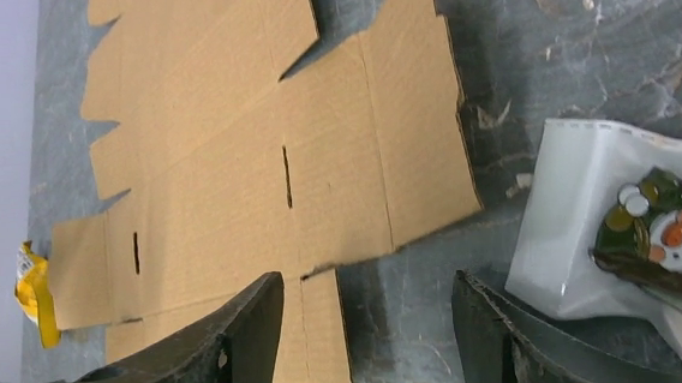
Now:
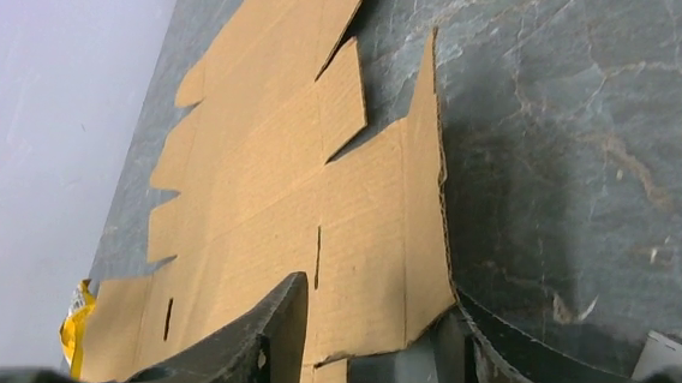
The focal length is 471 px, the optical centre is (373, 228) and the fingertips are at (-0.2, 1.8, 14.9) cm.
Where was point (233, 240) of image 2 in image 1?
[191, 168]
